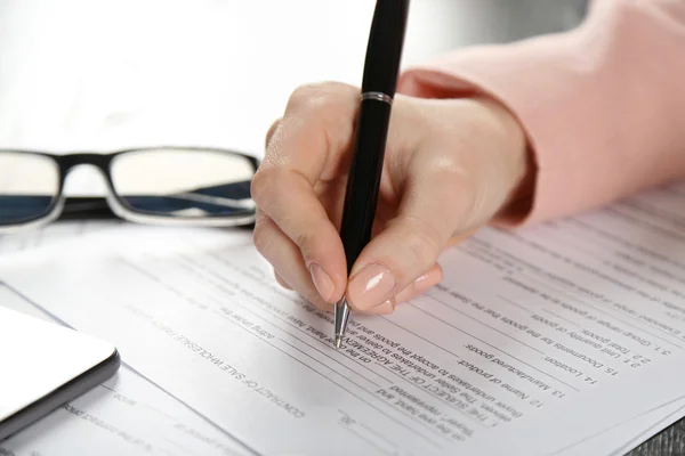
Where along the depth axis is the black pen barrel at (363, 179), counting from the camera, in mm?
It's roughly 384 millimetres from the lens.
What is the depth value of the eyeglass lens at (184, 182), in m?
0.499 metres or so.
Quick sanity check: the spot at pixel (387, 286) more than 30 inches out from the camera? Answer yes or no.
No
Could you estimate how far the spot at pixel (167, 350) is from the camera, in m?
Approximately 0.384 metres.
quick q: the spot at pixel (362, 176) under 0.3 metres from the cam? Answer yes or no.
No
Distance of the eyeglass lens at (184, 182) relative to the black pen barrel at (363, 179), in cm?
Approximately 13.4 centimetres.
